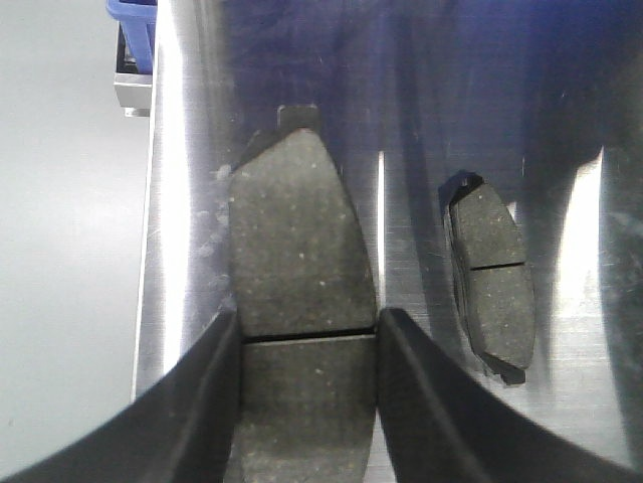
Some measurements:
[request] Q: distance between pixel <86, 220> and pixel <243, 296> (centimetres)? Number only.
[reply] 104.2
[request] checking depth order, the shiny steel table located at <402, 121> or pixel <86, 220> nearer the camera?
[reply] shiny steel table located at <402, 121>
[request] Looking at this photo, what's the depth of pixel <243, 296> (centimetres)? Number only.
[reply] 12.0
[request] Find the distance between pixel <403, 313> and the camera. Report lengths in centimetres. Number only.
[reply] 11.6
